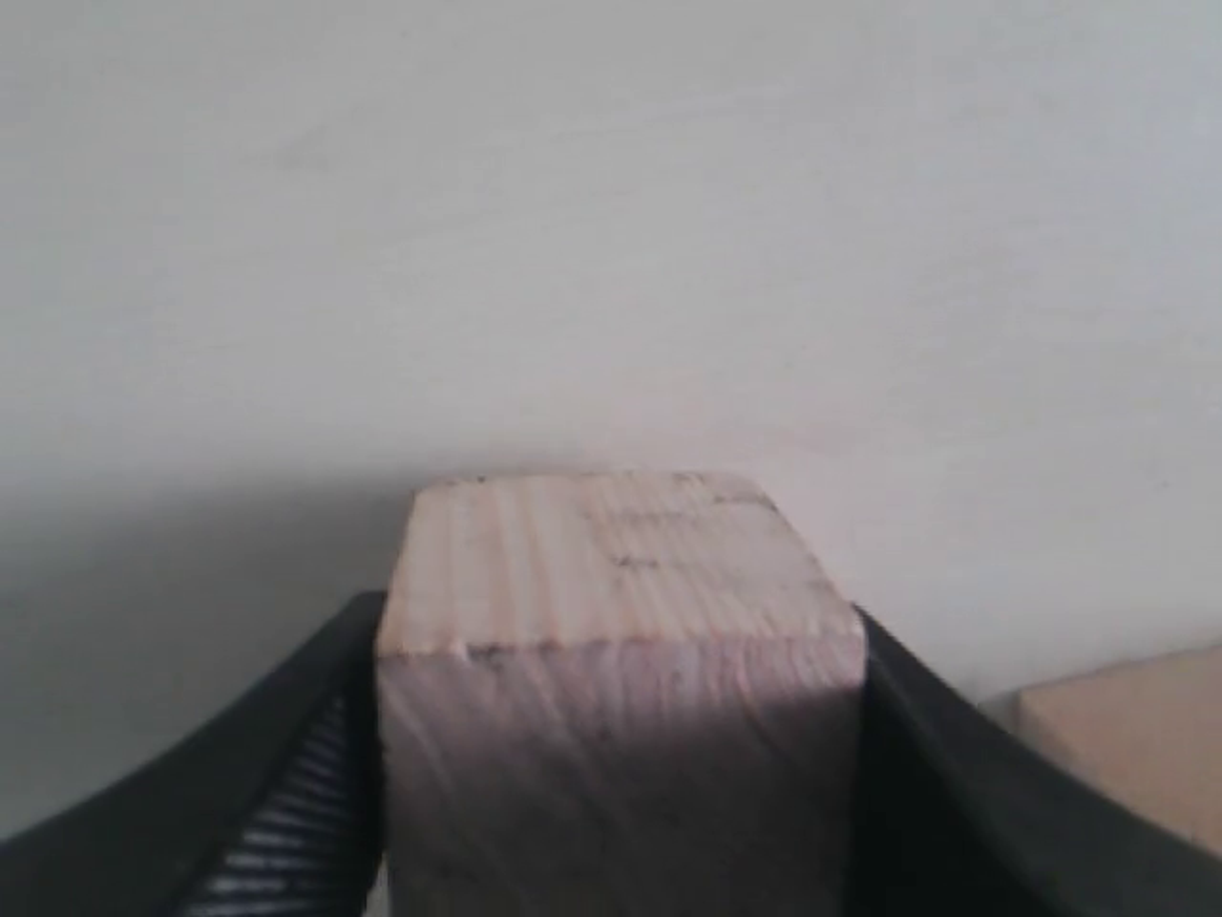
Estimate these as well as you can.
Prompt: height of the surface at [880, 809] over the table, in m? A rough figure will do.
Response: It's 0.08 m up.

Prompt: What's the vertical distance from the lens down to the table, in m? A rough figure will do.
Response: It's 0.15 m up.

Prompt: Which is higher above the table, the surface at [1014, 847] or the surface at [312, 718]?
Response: It's the surface at [1014, 847].

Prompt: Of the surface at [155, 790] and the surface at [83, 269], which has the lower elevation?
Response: It's the surface at [83, 269].

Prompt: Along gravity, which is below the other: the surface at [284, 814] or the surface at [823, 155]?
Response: The surface at [823, 155] is lower.

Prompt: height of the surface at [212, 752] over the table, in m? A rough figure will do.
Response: It's 0.08 m up.

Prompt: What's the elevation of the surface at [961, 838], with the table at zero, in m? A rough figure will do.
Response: It's 0.09 m up.

